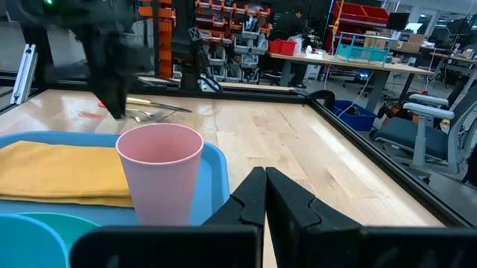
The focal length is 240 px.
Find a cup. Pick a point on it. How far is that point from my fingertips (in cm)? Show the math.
Where the fingertips would meet: pixel (262, 176), depth: about 10.9 cm
Cup: pixel (159, 147), depth: about 26.2 cm
Ahead = object depth - fingertip depth = 26.2 - 10.9 = 15.3 cm
Right of the fingertips: about -9.7 cm
Down from the fingertips: about -0.5 cm
Total distance = sqrt(ahead^2 + right^2 + down^2) = sqrt(15.3^2 + (-9.7)^2 + (-0.5)^2) = 18.1 cm
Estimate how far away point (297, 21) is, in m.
2.378
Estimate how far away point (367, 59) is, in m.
2.455
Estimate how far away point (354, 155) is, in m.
0.473
